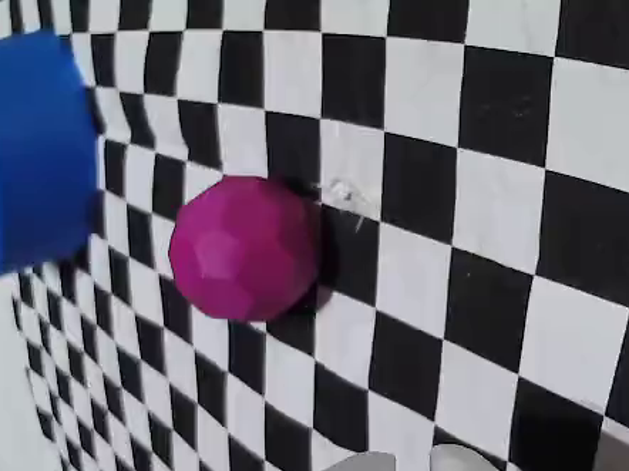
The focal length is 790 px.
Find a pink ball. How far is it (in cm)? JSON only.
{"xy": [242, 252], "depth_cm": 16.0}
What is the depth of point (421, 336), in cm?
16.4
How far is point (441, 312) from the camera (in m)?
0.158
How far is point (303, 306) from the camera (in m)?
0.191
